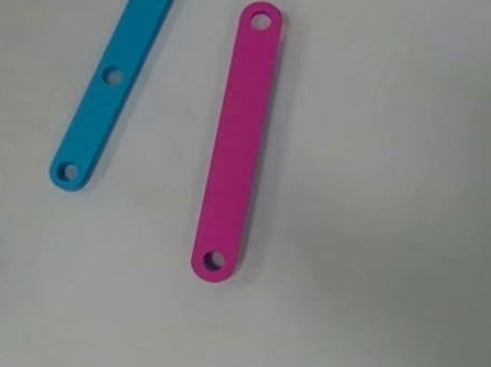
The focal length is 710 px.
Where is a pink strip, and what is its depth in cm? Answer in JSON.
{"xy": [244, 114], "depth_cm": 32.4}
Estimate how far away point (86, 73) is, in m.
0.351
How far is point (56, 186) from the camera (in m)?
0.343
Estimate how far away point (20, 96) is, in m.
0.354
